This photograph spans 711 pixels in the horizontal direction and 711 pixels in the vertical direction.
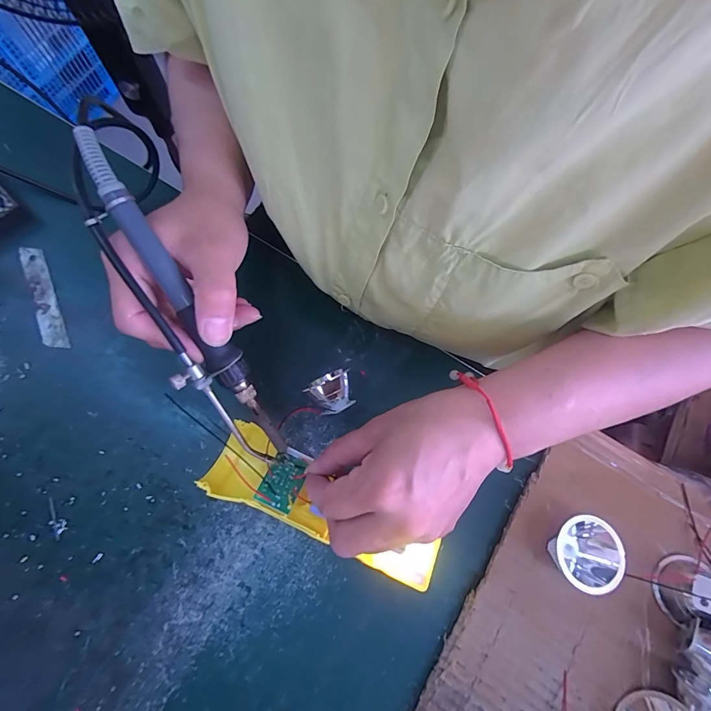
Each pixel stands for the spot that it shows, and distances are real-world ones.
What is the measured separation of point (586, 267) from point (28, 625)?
0.391m

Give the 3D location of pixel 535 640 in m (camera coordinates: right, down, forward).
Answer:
(0.116, 0.183, 0.246)

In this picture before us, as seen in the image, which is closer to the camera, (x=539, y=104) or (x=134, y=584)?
(x=539, y=104)

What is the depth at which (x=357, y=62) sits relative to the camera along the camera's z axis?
0.557ft

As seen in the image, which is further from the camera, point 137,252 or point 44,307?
point 44,307

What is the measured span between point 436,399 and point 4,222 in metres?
0.381

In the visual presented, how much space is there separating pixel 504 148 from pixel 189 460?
27.1cm

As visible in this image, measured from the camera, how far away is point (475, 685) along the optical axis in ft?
0.776

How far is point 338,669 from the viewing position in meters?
0.245

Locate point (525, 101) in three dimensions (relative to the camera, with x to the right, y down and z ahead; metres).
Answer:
(0.060, -0.090, 0.135)

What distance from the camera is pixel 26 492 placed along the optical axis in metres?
0.266

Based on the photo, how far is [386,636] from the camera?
251 millimetres

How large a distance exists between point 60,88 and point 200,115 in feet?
4.339

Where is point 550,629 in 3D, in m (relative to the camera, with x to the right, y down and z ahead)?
(0.127, 0.178, 0.248)

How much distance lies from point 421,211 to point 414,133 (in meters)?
0.035

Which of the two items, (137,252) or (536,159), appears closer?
(536,159)

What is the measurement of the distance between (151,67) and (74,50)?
0.886 meters

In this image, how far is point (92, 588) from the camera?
251 mm

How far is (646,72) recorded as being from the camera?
12.0 cm

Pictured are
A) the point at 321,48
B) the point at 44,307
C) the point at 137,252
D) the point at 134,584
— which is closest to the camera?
the point at 321,48

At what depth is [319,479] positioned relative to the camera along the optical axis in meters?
0.234

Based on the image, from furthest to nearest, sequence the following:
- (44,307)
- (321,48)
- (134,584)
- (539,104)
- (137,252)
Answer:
(44,307) > (134,584) > (137,252) > (321,48) > (539,104)

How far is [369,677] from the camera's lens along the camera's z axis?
0.244 m
